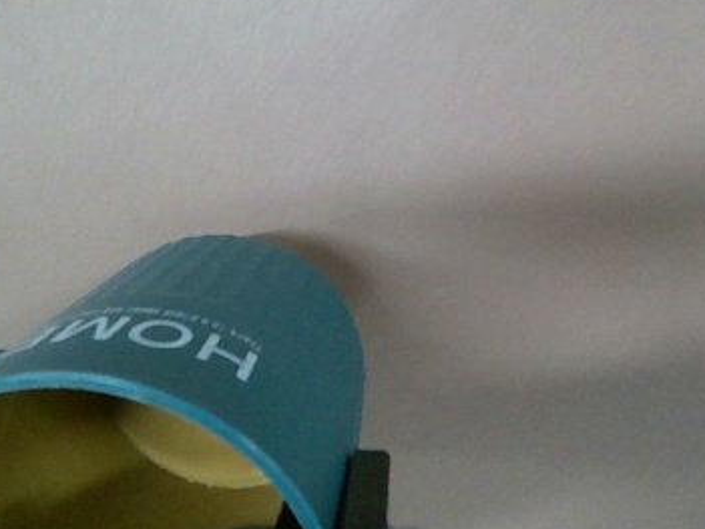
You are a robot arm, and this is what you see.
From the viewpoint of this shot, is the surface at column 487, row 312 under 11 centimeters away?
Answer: Nope
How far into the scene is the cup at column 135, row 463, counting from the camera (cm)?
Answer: 21.0 centimeters
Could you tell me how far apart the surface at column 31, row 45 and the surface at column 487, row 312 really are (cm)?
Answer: 15.8 centimeters
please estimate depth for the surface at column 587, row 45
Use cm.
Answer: 20.7 centimeters
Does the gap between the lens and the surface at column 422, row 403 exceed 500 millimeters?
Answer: Nope
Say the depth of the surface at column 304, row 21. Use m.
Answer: 0.218 meters
